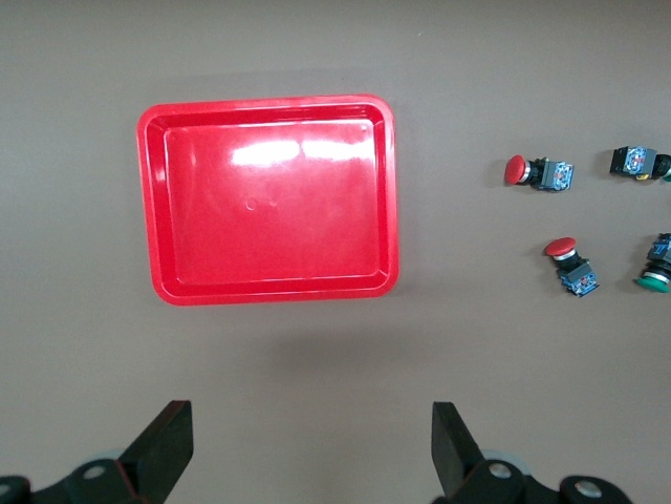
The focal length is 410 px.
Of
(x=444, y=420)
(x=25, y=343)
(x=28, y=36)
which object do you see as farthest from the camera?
(x=25, y=343)

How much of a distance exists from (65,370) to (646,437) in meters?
0.867

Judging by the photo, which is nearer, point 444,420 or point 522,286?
point 444,420

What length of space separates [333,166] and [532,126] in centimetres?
27.3

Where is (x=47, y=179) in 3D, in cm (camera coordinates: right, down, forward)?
(-39.9, -10.6, 55.1)

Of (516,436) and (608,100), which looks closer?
(608,100)

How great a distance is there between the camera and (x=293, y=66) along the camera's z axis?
533 millimetres

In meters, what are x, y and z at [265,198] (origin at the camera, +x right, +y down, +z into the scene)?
(-0.100, -0.079, 0.556)

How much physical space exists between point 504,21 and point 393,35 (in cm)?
14.6

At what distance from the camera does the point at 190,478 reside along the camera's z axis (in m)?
0.612

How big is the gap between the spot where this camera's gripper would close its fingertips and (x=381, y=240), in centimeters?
40.8

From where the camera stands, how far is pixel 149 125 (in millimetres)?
514

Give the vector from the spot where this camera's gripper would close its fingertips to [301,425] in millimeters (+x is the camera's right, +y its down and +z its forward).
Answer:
(-45, 188, 436)

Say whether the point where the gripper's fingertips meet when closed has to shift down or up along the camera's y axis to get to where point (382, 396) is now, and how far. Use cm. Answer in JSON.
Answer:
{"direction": "down", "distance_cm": 14.2}

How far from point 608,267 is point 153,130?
25.60 inches

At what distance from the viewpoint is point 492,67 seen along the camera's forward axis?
53.4 centimetres

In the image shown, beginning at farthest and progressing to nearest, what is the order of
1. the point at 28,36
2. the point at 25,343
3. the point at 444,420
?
the point at 25,343
the point at 28,36
the point at 444,420

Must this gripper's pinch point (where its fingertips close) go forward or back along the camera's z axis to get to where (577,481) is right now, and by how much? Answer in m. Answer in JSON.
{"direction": "back", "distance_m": 0.066}

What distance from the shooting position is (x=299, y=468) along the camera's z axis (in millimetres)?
610

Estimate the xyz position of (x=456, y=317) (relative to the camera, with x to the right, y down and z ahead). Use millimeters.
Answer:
(168, 87, 580)

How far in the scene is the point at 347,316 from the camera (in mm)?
578

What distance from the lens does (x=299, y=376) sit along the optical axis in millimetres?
590

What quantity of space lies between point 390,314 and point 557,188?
27.8 cm

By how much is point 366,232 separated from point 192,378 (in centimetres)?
32.9

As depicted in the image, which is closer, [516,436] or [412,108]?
[412,108]

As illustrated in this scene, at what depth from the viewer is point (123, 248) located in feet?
1.851

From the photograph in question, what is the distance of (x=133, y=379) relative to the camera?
590mm
